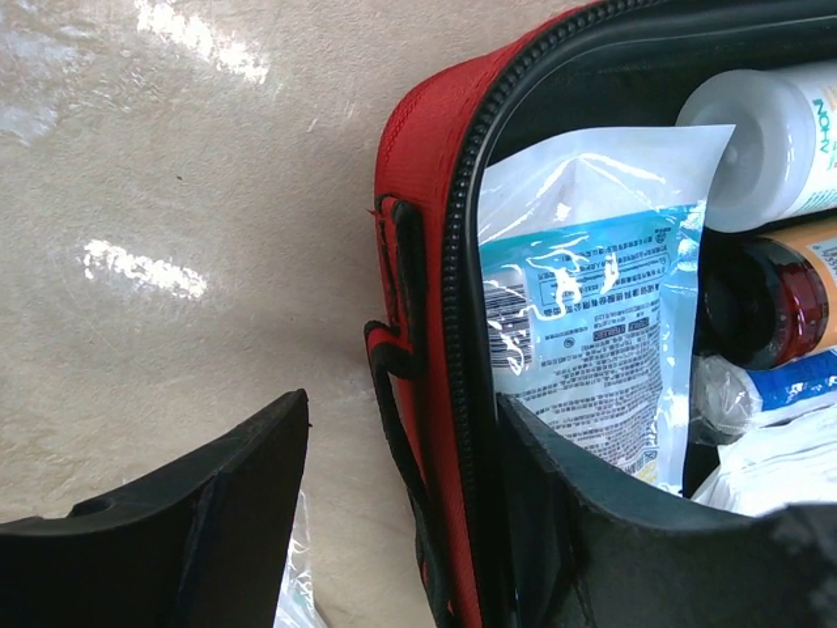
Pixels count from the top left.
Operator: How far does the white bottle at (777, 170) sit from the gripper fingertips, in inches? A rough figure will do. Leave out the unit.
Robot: 5
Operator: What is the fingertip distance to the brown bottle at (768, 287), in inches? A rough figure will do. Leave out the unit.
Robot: 5
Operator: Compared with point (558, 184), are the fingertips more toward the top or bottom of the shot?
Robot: bottom
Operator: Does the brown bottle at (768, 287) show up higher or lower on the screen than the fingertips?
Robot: higher
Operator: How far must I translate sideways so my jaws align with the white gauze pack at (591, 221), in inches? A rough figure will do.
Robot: 2 right
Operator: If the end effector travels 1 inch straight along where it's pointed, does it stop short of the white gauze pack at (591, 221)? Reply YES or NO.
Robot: YES
